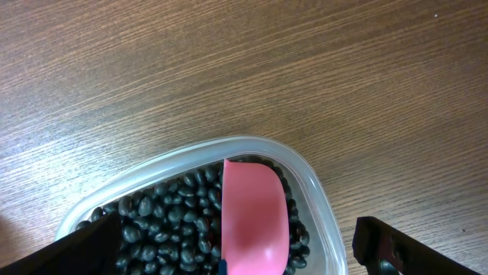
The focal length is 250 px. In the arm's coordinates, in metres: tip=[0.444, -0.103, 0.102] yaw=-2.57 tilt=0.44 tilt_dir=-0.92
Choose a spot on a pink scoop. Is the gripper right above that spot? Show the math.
Pink scoop: at (255, 214)
Going straight down, the gripper lands at: (244, 202)
Gap right in the image: about 0.006 m
Gap up in the image: about -0.006 m
Image right, in the arm's axes = (cos(yaw), sin(yaw)) = (cos(-2.57), sin(-2.57)) = (-0.841, -0.541)
Image up, in the arm's axes = (-sin(yaw), cos(yaw)) = (0.541, -0.841)
Move = gap right * image right + gap up * image up = 0.006 * (-0.841, -0.541) + (-0.006) * (0.541, -0.841) = (-0.008, 0.002) m
New position = tip + move = (0.444, -0.103) + (-0.008, 0.002) = (0.436, -0.101) m
Distance to move = sqrt((-0.008)^2 + 0.002^2) = 0.008 m
Lined up (within 0.02 m)? 0.008 < 0.02, so yes
